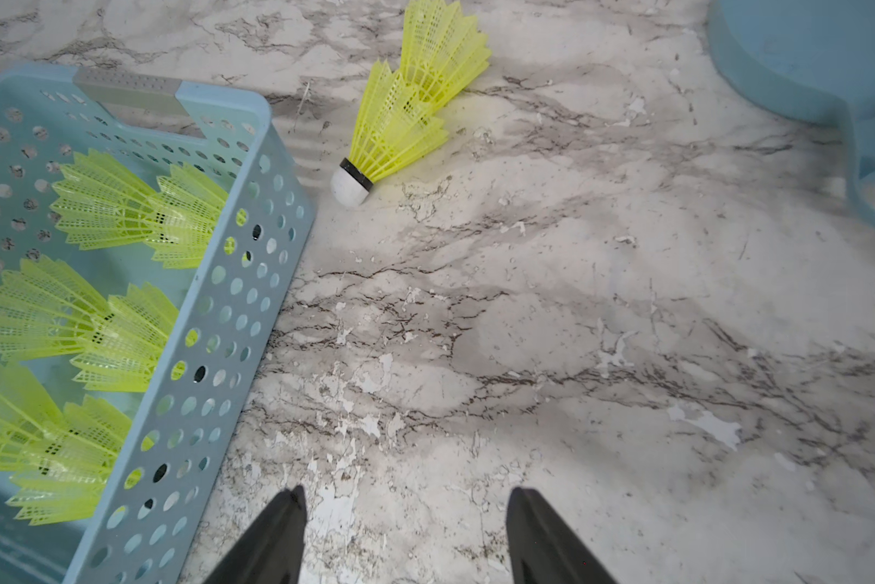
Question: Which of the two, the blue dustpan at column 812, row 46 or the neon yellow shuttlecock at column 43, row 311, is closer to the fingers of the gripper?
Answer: If you compare the blue dustpan at column 812, row 46 and the neon yellow shuttlecock at column 43, row 311, the one nearest the gripper jaws is the neon yellow shuttlecock.

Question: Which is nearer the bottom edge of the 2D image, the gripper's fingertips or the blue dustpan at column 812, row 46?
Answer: The gripper's fingertips are nearer the bottom of the 2D image than the blue dustpan at column 812, row 46.

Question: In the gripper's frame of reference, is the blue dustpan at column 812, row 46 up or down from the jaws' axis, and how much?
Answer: The up/down move of the end effector in its own frame that lines it up with the blue dustpan at column 812, row 46 is 4.8 inches up.

